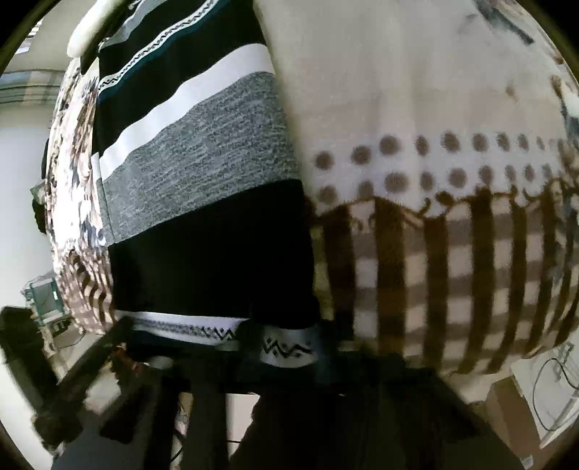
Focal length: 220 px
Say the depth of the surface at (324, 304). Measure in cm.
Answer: 13.1 cm
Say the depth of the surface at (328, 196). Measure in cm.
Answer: 11.8 cm
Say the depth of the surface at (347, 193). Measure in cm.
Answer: 11.3 cm
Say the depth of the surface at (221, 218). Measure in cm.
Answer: 14.1 cm
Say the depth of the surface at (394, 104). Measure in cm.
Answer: 9.0 cm
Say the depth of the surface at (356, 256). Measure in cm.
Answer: 11.8 cm
